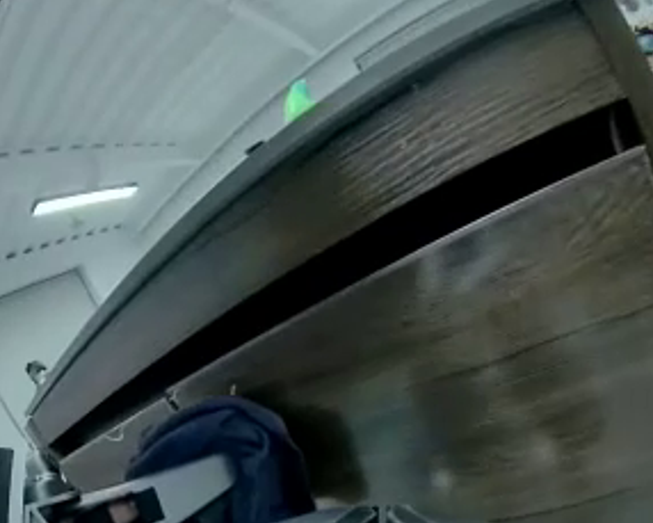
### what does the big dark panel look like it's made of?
It looks like wood, or something with a wood-grain finish.

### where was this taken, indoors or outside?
Indoors, in a room with a pale ridged ceiling and a bright strip light.

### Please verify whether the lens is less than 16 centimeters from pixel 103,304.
Nope

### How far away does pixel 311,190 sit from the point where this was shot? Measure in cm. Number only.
18.6

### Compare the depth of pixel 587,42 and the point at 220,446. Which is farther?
point at 220,446

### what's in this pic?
A tilted, close-up view of a dark piece of furniture with a long open gap across its front, a dark blue fabric item at the bottom, and a pale ceiling with a lit light behind.

